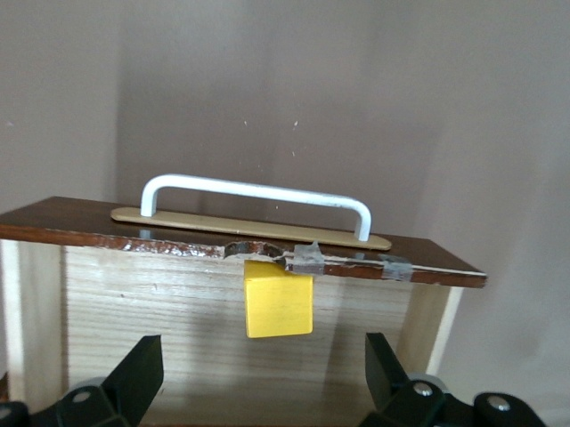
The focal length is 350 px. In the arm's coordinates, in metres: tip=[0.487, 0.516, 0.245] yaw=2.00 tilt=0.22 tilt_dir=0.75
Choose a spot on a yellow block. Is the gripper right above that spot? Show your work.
Yellow block: at (278, 294)
Where the gripper would land: (262, 267)
Error right in the picture: about 0.010 m
Error up in the picture: about -0.018 m
Picture right, in the arm's axes = (cos(yaw), sin(yaw)) = (cos(2.00), sin(2.00)) = (-0.416, 0.909)
Picture up, in the arm's axes = (-sin(yaw), cos(yaw)) = (-0.909, -0.416)
Move = error right * picture right + error up * picture up = 0.010 * (-0.416, 0.909) + (-0.018) * (-0.909, -0.416) = (0.012, 0.017) m
New position = tip + move = (0.487, 0.516) + (0.012, 0.017) = (0.499, 0.533) m
Length of the move = sqrt(0.012^2 + 0.017^2) = 0.021 m
Lined up (within 0.02 m)? 0.021 >= 0.02, so no
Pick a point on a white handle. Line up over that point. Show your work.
White handle: at (179, 181)
Where the gripper would land: (262, 267)
Error right in the picture: about -0.053 m
Error up in the picture: about 0.056 m
Picture right, in the arm's axes = (cos(yaw), sin(yaw)) = (cos(2.00), sin(2.00)) = (-0.416, 0.909)
Picture up, in the arm's axes = (-sin(yaw), cos(yaw)) = (-0.909, -0.416)
Move = error right * picture right + error up * picture up = -0.053 * (-0.416, 0.909) + 0.056 * (-0.909, -0.416) = (-0.029, -0.071) m
New position = tip + move = (0.487, 0.516) + (-0.029, -0.071) = (0.458, 0.445) m
Length of the move = sqrt((-0.029)^2 + (-0.071)^2) = 0.077 m
Lined up before moving (within 0.02 m)? 0.077 >= 0.02, so no
